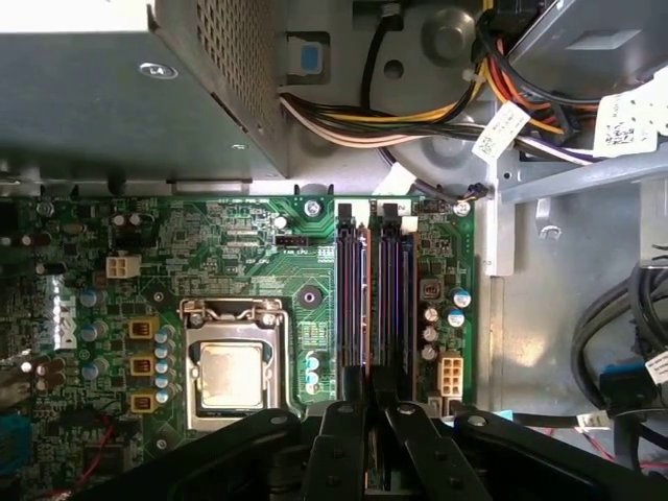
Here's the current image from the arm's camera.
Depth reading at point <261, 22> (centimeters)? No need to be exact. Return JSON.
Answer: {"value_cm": 14}
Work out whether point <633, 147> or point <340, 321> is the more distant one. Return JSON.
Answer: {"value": "point <340, 321>"}
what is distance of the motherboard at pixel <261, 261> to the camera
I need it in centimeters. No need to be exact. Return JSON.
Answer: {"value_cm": 20}
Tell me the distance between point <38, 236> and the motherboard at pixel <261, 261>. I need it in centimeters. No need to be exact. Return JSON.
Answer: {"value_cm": 11}
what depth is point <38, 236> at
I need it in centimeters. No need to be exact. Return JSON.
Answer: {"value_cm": 20}
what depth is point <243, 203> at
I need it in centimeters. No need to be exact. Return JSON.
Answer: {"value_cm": 20}
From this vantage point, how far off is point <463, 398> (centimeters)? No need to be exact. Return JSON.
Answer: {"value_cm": 20}
